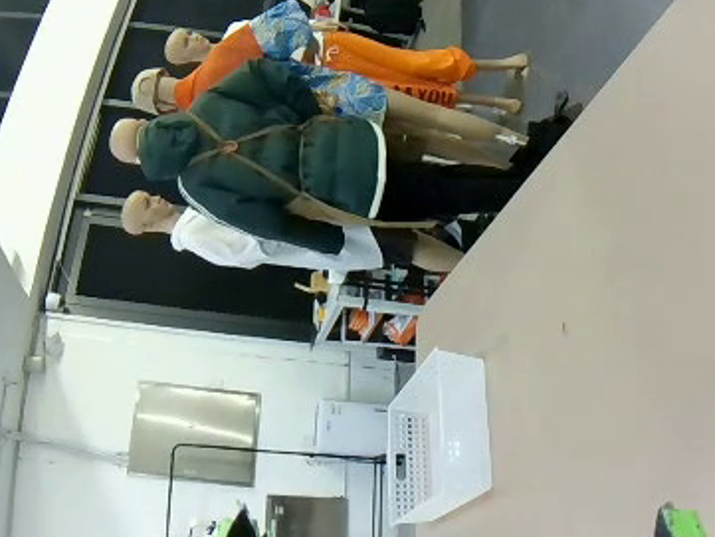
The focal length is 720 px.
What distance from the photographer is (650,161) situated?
64.5cm

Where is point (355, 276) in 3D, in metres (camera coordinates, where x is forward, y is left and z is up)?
(3.446, 0.011, -0.038)

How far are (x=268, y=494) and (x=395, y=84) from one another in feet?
8.212

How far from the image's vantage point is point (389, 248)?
9.019 ft

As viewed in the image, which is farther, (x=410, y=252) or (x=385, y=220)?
(x=410, y=252)

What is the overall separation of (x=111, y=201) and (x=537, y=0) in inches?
117.59

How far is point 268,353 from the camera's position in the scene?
4.547 m

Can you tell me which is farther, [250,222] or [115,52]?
[115,52]

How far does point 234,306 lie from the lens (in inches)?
183.09

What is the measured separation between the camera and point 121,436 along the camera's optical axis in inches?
161.36

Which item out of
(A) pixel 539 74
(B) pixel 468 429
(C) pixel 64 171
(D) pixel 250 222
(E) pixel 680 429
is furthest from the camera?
(C) pixel 64 171

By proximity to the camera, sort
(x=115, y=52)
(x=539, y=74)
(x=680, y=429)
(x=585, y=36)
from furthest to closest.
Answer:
(x=115, y=52) → (x=539, y=74) → (x=585, y=36) → (x=680, y=429)

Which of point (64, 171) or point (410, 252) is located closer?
point (410, 252)

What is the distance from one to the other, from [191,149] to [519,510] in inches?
64.87

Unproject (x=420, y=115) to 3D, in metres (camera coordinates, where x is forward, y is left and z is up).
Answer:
(2.636, -0.229, 0.572)

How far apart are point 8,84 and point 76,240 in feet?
3.786

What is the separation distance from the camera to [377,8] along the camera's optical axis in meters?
5.217

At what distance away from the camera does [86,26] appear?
4610mm

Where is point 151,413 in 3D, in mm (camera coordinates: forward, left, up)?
(4206, 1272, -862)

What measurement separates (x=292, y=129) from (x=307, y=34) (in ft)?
1.430

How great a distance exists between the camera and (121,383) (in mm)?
4248

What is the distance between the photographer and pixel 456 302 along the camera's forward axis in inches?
45.93

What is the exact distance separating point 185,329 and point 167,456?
2.679 feet
